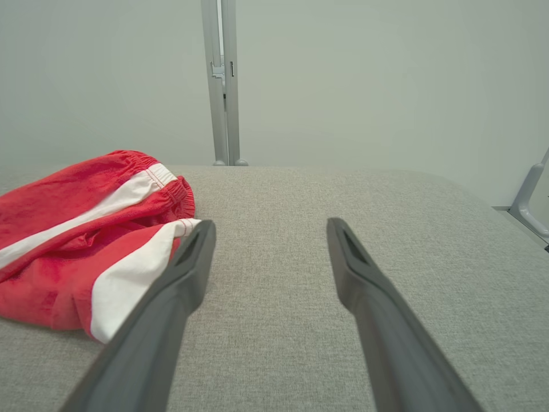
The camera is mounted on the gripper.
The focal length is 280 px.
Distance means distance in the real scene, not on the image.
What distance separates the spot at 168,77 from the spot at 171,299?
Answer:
Approximately 64 cm.
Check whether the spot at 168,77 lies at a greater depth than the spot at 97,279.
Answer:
Yep.
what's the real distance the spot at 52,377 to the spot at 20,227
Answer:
Approximately 12 cm.
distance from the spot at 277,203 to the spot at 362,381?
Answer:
Approximately 22 cm.
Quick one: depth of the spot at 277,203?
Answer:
Approximately 36 cm.
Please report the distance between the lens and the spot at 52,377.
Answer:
Approximately 17 cm.
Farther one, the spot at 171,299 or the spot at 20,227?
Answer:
The spot at 20,227.
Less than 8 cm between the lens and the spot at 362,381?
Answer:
Nope.
